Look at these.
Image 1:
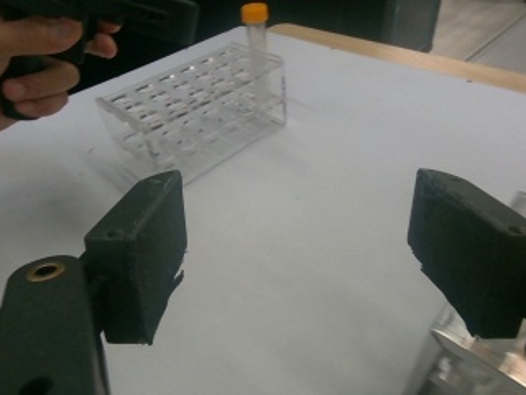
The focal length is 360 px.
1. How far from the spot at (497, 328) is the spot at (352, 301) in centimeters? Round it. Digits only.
16
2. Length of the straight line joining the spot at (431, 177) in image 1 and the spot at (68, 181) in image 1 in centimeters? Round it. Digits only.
34
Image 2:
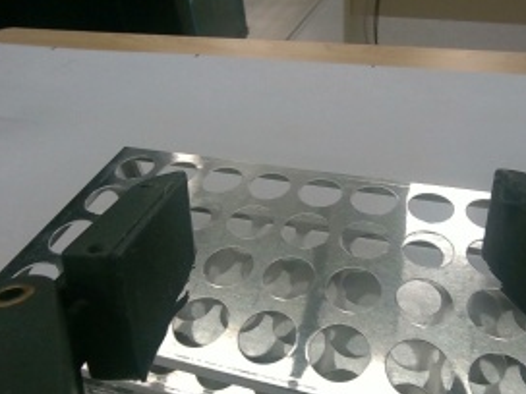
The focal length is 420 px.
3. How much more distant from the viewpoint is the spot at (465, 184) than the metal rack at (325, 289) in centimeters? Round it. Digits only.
13
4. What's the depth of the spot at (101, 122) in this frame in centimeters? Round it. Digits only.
40
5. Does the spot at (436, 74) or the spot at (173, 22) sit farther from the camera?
spot at (173, 22)
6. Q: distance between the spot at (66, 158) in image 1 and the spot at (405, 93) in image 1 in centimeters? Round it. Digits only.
38
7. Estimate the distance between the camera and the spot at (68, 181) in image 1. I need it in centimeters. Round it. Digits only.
35
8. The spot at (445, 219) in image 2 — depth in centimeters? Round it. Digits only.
16
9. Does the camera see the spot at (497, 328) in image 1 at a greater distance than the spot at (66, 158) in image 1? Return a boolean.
false
